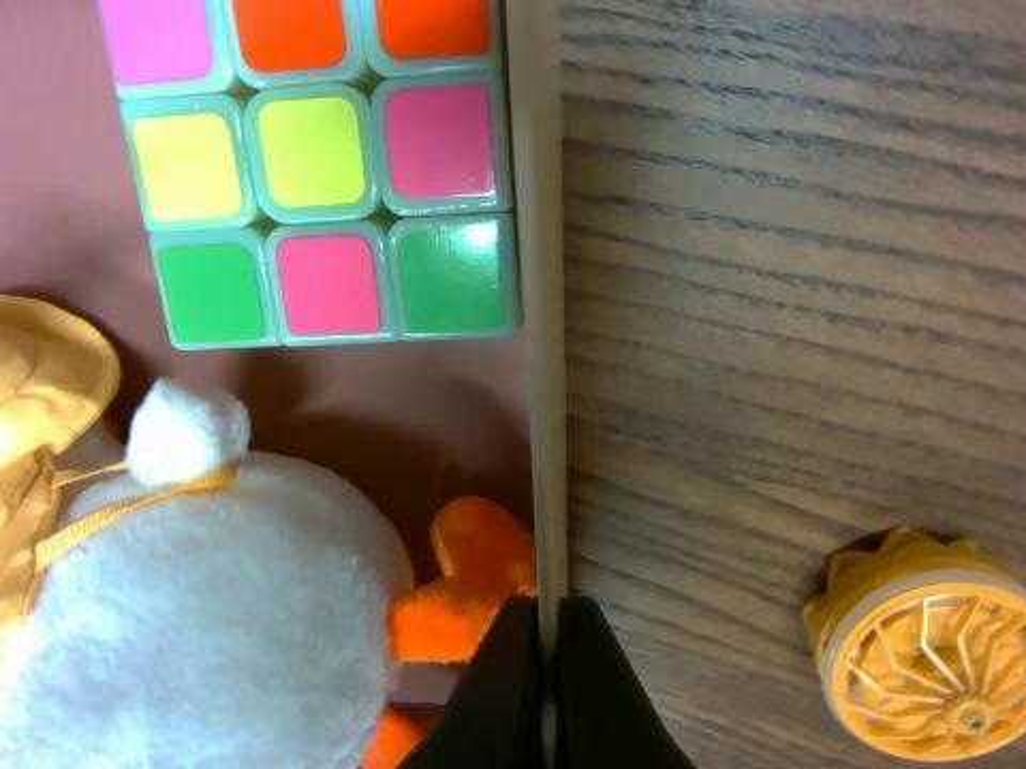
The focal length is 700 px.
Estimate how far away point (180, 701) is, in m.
0.122
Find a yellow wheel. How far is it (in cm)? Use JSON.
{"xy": [939, 650], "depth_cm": 15.3}
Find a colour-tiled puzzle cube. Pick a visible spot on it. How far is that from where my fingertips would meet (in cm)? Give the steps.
Where the fingertips would meet: pixel (539, 636), depth ~ 9.5 cm
Colour-tiled puzzle cube: pixel (317, 116), depth ~ 10.2 cm
Ahead = object depth - fingertip depth = 10.2 - 9.5 = 0.7 cm
Right of the fingertips ~ -3.3 cm
Down from the fingertips ~ -7.4 cm
Straight-line distance = sqrt(ahead**2 + right**2 + down**2) = sqrt(0.7**2 + (-3.3)**2 + (-7.4)**2) = 8.1 cm
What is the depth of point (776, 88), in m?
0.144
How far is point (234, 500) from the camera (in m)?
0.140
